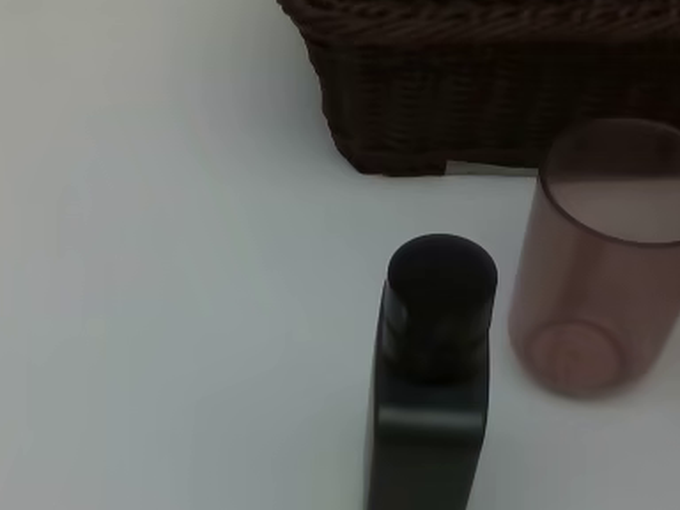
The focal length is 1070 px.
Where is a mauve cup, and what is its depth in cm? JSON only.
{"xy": [634, 199], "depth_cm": 40.0}
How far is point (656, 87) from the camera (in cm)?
45.6
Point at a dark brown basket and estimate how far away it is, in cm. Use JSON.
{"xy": [441, 69], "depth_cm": 44.5}
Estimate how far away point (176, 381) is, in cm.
43.7
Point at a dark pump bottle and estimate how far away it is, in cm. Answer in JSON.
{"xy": [432, 340], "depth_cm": 30.1}
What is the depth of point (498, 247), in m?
0.484
